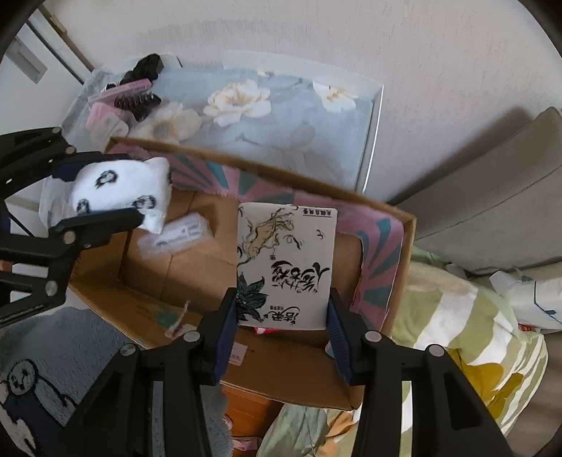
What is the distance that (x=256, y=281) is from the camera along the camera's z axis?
0.351 ft

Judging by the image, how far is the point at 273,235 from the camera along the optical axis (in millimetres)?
108

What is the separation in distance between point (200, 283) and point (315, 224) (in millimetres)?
171

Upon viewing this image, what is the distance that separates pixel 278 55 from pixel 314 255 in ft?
1.161

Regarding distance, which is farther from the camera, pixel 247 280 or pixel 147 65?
pixel 147 65

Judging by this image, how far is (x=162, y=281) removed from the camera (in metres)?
0.225

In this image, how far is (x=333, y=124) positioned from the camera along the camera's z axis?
0.936 ft

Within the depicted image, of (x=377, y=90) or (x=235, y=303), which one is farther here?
(x=377, y=90)

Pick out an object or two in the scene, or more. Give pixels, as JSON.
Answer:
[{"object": "green-yellow floral blanket", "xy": [461, 317]}, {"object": "beige sofa", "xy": [497, 193]}]

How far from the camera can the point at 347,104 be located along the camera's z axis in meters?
0.291

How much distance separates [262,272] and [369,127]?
0.282 metres

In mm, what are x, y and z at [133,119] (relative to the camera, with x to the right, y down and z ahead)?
(-255, -191, 290)

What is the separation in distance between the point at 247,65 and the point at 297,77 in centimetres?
8.7

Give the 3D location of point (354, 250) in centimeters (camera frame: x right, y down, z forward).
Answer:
(7.7, 2.3, 22.6)

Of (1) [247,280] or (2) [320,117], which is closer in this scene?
(1) [247,280]

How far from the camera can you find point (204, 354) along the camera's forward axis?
0.225 ft

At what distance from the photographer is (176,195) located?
0.796 ft

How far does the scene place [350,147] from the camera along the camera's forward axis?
280 millimetres
